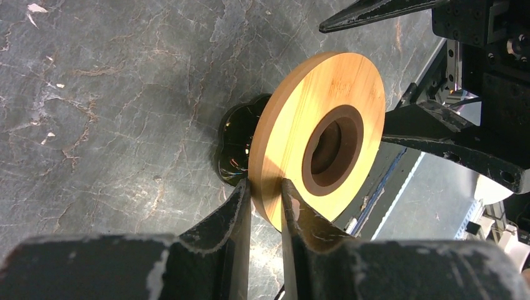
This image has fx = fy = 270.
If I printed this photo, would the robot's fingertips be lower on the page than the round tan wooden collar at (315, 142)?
Yes.
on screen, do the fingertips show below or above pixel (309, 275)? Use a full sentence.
The fingertips appear above pixel (309, 275) in the picture.
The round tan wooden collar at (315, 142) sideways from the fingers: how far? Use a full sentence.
The side-to-side move that centers the gripper on the round tan wooden collar at (315, 142) is 0.029 m to the right.
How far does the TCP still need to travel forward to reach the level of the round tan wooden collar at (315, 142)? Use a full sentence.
Looking down the gripper's axis, the fingertips are behind the round tan wooden collar at (315, 142) by 0.022 m.
